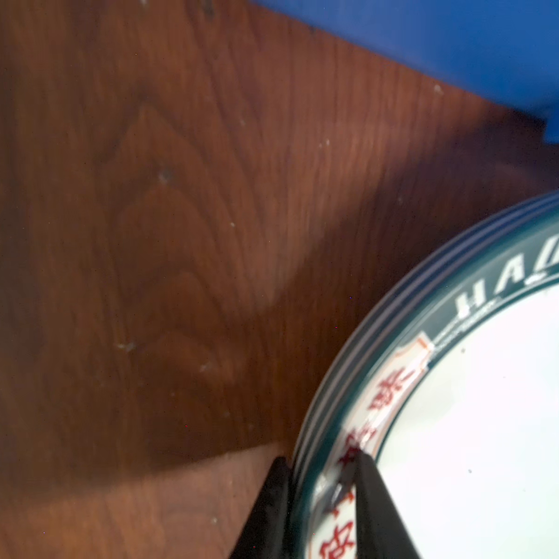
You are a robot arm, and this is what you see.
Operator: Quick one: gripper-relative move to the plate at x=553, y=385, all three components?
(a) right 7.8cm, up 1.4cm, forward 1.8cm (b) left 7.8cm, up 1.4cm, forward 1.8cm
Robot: a
